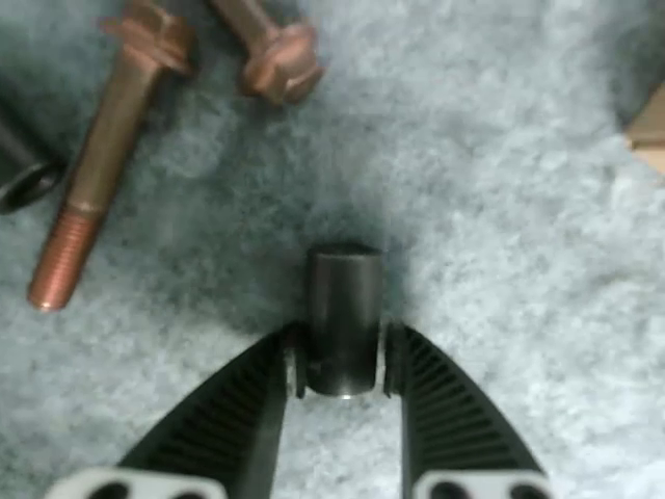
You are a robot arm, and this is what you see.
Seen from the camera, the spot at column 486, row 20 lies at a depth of 0.105 m.
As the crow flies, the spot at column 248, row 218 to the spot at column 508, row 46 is 0.072 m.
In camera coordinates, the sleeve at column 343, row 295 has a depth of 0.102 m.
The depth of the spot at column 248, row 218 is 0.112 m.
